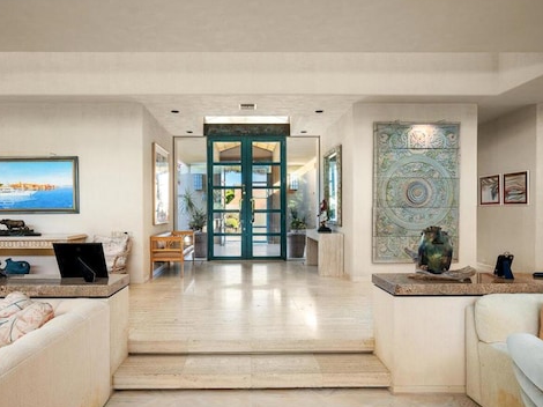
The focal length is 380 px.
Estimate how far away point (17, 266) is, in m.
3.38
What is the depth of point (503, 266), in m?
3.01
